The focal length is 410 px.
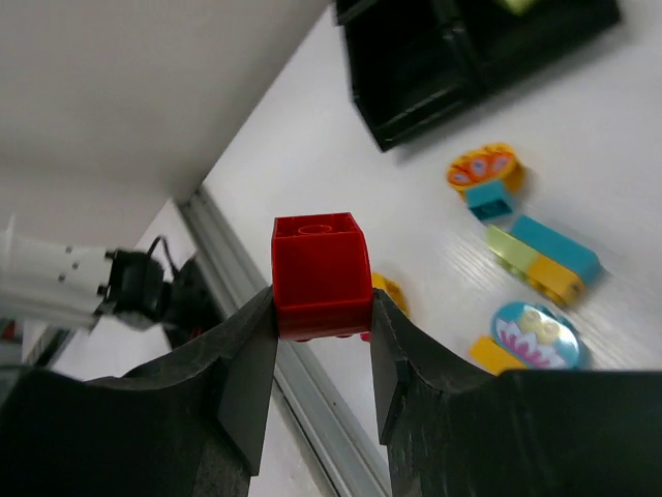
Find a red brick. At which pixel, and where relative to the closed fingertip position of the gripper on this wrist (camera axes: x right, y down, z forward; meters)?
[319,260], offset (-0.001, -0.014, -0.014)

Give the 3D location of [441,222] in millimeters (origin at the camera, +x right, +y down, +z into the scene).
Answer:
(101, -23, 404)

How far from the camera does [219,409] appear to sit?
73mm

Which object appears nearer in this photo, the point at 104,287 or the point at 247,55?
the point at 104,287

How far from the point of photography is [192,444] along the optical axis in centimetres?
6.3

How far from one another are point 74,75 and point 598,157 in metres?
0.706

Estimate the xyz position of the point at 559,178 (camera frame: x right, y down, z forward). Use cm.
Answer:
(18.8, -5.7, 34.6)

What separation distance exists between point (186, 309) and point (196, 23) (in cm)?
46.3

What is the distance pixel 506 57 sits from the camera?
0.371 metres

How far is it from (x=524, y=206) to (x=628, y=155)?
0.084 meters

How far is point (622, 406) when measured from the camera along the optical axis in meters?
0.032

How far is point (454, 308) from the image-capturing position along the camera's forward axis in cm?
36.4

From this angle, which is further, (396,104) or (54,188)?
(54,188)

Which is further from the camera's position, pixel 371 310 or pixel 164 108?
pixel 164 108

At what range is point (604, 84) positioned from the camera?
1.148 ft

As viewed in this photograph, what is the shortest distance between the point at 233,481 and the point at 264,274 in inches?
18.43

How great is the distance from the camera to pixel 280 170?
1.994ft

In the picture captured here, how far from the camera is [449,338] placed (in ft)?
1.170
